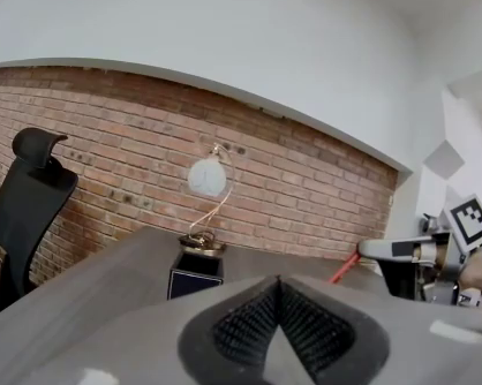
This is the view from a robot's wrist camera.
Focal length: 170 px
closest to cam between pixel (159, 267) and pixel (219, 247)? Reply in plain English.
I'd say pixel (159, 267).
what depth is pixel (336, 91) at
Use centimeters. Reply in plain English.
69.7 centimetres, roughly.
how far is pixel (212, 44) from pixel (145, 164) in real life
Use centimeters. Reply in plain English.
Estimated: 61.2 centimetres.
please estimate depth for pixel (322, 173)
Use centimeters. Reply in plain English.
Its depth is about 84.4 centimetres.
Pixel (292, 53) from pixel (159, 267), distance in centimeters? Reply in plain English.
My estimate is 100.7 centimetres.
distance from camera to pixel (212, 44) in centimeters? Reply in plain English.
It's about 64.0 centimetres away.
